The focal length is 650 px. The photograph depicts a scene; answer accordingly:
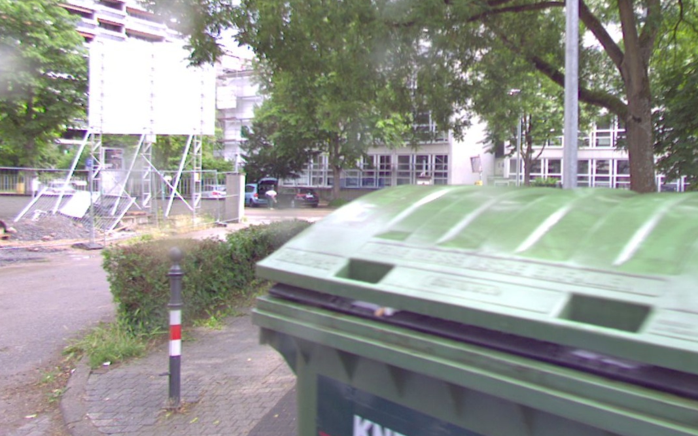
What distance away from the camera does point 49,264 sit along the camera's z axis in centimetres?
1569

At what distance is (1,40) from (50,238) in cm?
1735

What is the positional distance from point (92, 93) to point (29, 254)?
1724cm

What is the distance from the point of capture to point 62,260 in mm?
16632

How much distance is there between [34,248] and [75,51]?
15772 millimetres

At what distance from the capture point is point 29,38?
33.9 m

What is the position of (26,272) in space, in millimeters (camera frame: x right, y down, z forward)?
(-6657, 1006, 13923)

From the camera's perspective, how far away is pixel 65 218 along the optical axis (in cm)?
2419

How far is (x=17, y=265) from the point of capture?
1539 centimetres

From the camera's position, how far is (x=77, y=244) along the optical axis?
20.1 metres

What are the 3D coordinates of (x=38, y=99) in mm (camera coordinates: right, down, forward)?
(-14364, -5208, 30632)

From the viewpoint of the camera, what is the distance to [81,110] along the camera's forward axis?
3189cm

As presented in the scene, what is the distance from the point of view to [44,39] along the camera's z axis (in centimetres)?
3129

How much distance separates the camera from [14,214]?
91.9ft

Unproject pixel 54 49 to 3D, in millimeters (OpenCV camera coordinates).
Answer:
(-13856, -7416, 30773)
